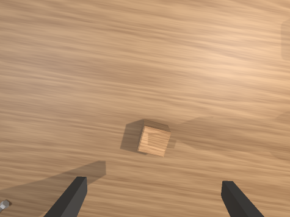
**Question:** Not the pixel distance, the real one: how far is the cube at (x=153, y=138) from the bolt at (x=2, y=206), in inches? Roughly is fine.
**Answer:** approximately 9 inches

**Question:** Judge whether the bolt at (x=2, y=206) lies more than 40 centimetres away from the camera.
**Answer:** no

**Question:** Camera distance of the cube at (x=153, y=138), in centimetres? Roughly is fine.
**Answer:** approximately 24 centimetres

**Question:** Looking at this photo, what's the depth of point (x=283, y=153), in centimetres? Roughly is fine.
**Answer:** approximately 28 centimetres

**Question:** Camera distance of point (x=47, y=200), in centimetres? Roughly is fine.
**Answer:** approximately 29 centimetres

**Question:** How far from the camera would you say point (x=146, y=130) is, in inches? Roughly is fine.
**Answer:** approximately 9 inches

